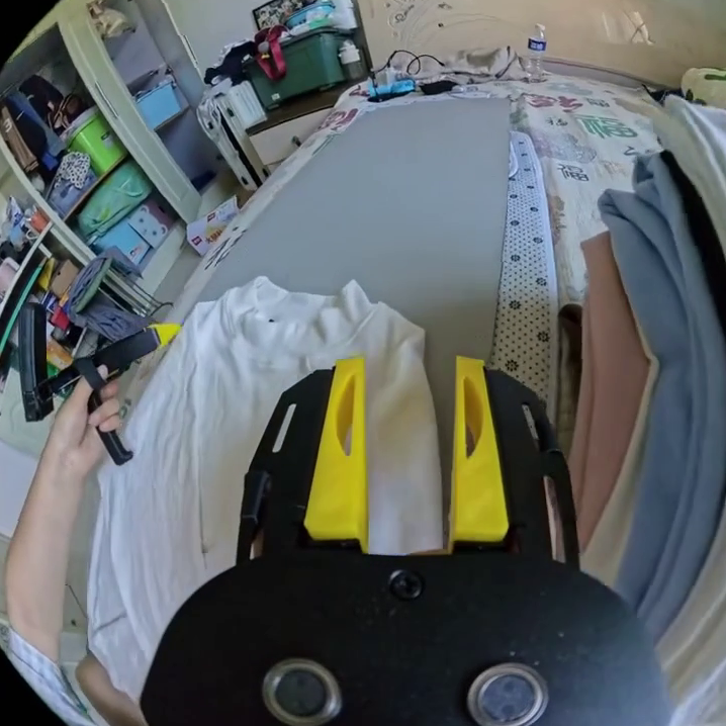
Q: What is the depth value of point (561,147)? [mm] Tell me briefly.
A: The estimated depth of point (561,147) from the camera is 387 mm.
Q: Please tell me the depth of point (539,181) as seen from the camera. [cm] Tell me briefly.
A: The distance between the lens and point (539,181) is 34.6 cm.
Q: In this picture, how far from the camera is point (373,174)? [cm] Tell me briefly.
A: From the lens, point (373,174) is about 50.0 cm away.
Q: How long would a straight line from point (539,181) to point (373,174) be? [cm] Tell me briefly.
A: The 3D distance between point (539,181) and point (373,174) comes to 30.9 cm.
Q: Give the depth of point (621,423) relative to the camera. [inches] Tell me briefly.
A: Point (621,423) appears at a camera distance of 4.7 in.
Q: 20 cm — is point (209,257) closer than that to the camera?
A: No.
